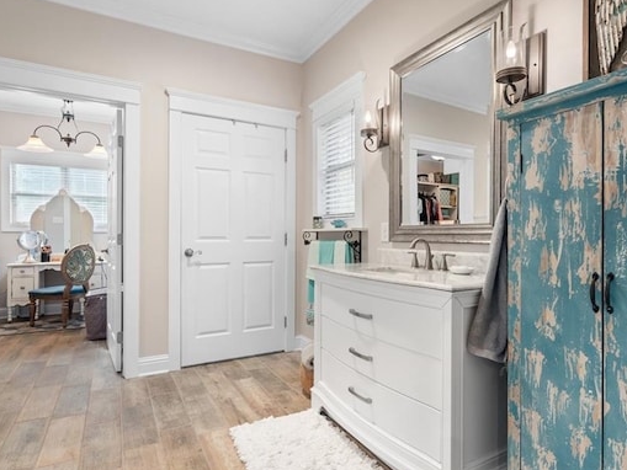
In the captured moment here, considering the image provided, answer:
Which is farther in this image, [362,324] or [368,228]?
[368,228]

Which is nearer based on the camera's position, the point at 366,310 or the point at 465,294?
the point at 465,294

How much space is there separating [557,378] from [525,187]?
64 centimetres

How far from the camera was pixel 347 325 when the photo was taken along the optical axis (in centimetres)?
197

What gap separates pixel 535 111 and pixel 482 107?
2.12ft

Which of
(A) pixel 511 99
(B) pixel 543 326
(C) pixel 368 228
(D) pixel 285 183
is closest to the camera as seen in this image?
(B) pixel 543 326

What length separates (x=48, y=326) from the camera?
442 cm

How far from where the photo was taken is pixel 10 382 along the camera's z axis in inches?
109

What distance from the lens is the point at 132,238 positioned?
2908 mm

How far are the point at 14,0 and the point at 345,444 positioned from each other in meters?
3.60

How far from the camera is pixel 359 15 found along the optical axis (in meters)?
2.85

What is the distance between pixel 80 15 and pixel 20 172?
134 inches

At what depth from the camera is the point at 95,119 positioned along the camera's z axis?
542cm

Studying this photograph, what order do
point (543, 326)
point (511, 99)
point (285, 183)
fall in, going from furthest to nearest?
point (285, 183) → point (511, 99) → point (543, 326)

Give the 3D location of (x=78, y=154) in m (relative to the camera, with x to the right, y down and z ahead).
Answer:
(-3.43, -1.17, 5.41)

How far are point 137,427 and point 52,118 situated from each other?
4905 millimetres

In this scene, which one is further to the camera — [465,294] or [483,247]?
[483,247]

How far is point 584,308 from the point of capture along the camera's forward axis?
1140mm

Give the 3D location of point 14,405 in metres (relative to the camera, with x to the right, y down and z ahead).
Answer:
(-1.93, 1.10, 2.38)

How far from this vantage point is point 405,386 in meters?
1.60

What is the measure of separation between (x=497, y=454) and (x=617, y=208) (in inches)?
42.1

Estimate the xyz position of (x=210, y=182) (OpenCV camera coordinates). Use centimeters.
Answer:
(-90, -45, 323)

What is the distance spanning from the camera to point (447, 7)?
6.84 ft
